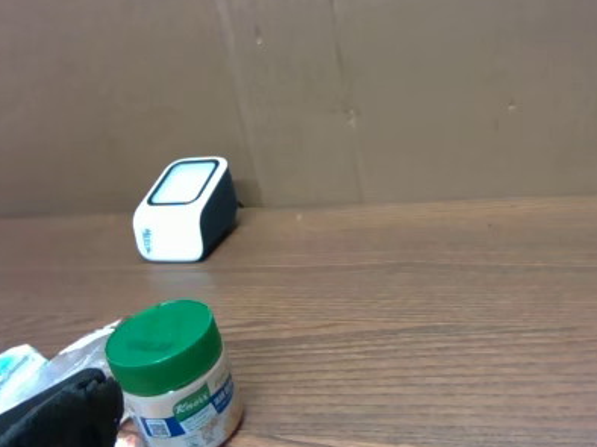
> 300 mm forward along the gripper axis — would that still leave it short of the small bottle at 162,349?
No
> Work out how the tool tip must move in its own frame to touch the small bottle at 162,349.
125 mm to the left; 120 mm down; 157 mm forward.
